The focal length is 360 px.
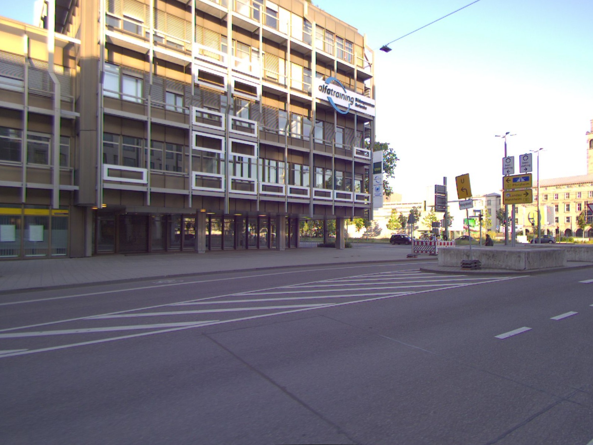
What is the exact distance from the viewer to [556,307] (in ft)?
22.0

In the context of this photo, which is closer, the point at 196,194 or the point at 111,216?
the point at 196,194

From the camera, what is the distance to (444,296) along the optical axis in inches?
310

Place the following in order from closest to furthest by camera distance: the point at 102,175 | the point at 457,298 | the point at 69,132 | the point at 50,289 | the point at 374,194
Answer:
the point at 457,298 → the point at 50,289 → the point at 102,175 → the point at 69,132 → the point at 374,194

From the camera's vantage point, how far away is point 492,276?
431 inches

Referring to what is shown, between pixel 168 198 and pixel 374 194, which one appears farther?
pixel 374 194

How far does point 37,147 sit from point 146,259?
43.0 feet

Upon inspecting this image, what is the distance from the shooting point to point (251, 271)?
14386 millimetres

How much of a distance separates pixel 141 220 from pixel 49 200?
421 inches

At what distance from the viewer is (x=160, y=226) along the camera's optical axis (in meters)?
33.9

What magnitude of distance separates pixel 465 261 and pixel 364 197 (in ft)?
78.0

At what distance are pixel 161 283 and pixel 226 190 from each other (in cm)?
1465

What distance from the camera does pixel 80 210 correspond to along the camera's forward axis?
23223 millimetres

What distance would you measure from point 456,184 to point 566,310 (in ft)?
27.4

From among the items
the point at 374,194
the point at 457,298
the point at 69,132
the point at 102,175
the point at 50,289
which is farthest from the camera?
the point at 374,194

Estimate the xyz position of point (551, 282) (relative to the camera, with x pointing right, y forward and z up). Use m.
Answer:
(7.23, 9.86, -1.62)

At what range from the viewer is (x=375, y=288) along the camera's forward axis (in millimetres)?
9047

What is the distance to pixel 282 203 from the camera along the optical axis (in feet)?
96.3

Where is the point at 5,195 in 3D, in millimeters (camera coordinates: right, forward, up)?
(-15849, 21101, 1432)

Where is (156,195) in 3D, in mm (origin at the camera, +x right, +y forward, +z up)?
(-8657, 23443, 1618)

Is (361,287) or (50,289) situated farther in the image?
(50,289)

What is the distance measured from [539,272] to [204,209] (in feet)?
74.3

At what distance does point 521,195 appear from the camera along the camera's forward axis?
1795 cm
